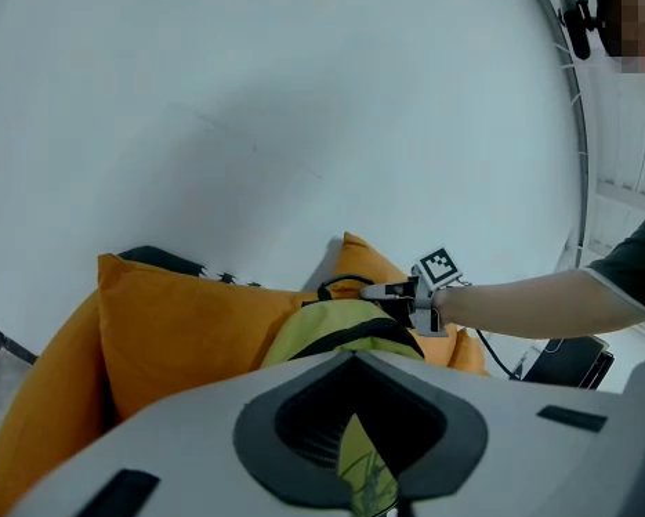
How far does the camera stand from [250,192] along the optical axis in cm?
41.4

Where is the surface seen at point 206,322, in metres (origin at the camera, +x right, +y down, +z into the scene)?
(-0.187, 0.102, 0.315)

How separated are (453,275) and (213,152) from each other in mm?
499

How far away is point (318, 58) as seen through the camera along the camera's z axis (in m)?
0.332

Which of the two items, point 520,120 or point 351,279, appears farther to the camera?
point 520,120

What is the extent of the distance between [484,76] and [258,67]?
737 mm

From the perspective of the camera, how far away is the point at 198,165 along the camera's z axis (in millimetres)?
358

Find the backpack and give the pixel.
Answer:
(330, 329)

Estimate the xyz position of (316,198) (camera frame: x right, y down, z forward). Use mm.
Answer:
(-15, -137, 467)

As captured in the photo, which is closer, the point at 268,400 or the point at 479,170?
the point at 268,400

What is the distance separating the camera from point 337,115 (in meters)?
0.399

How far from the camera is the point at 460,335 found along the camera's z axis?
2.243 feet

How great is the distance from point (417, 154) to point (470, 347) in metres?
0.754

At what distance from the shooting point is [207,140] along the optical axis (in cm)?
34.5

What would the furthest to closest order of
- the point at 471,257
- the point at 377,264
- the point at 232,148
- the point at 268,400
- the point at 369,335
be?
the point at 471,257 > the point at 377,264 > the point at 232,148 > the point at 369,335 > the point at 268,400

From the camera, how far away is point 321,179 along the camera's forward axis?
450mm

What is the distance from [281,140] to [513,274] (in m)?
1.494

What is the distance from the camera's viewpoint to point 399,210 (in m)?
0.554
